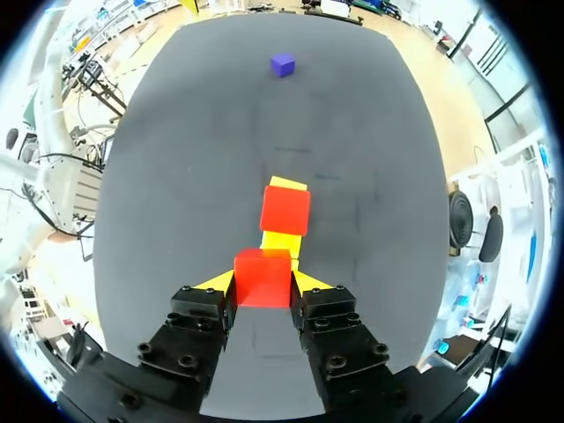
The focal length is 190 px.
> Find which of the point at <322, 205> and the placed red cube at <285, 210> lies farther from the camera.
The point at <322, 205>
> For this image, determine the depth of the point at <359, 115>. Roughly is fine.
25 centimeters
> how far the point at <359, 115> from the placed red cube at <285, 210>
Roughly is fine.
24 centimeters
> Camera distance of the point at <338, 86>? Roughly is fine.
26 centimeters
> Which is at a greater distance from the camera, the point at <348, 209> or the point at <256, 75>?
The point at <256, 75>
> How far is the point at <153, 184> from me, looking through this camera? Roughly is fine.
25 centimeters
> In this picture, how far from the camera is the point at <122, 152>? Roughly is fine.
27 centimeters
